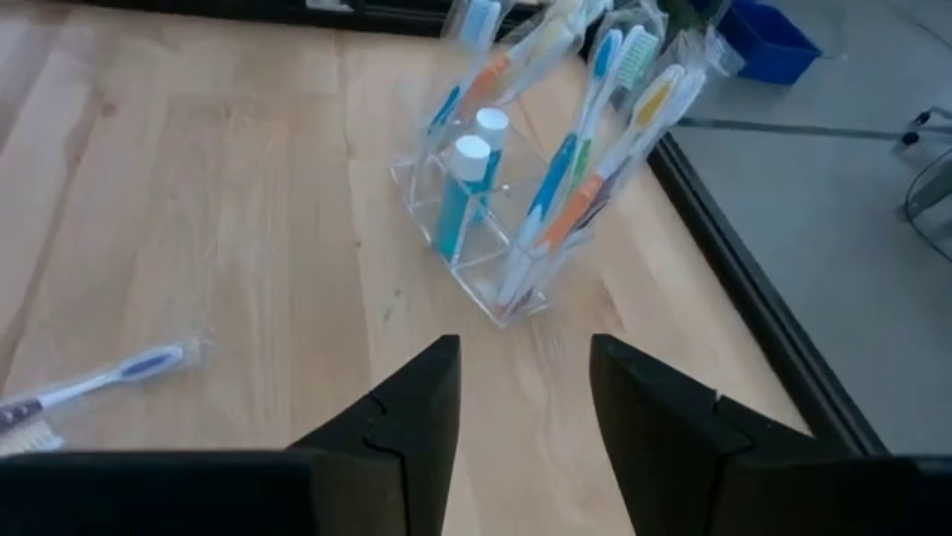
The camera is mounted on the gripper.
[request] Can you estimate how wide the white cap at x=467, y=157 actually is (inches)? Digits only.
[reply] 0.9
[request] Depth estimate for the white cap at x=467, y=157, please. In inches, please. Digits only.
[reply] 11.7
